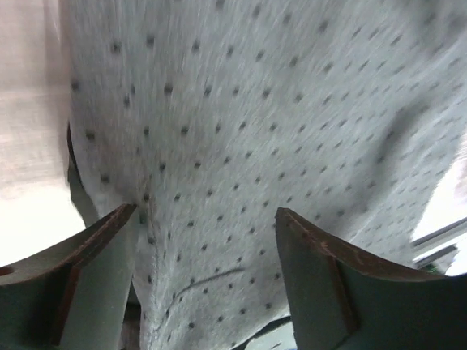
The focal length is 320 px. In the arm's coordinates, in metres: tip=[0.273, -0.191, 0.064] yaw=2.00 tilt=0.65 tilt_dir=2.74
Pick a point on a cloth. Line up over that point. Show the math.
Cloth: at (246, 57)
Spot straight below the gripper: (178, 183)
Error right in the image ~ 0.034 m
Error up in the image ~ 0.066 m
Image right, in the arm's axes = (cos(yaw), sin(yaw)) = (cos(2.00), sin(2.00)) = (-0.416, 0.909)
Image up, in the arm's axes = (-sin(yaw), cos(yaw)) = (-0.909, -0.416)
Move = error right * image right + error up * image up = 0.034 * (-0.416, 0.909) + 0.066 * (-0.909, -0.416) = (-0.074, 0.003) m
New position = tip + move = (0.273, -0.191) + (-0.074, 0.003) = (0.199, -0.188) m
Distance to move = sqrt((-0.074)**2 + 0.003**2) = 0.074 m
Lined up before moving (within 0.02 m)? 0.074 >= 0.02, so no
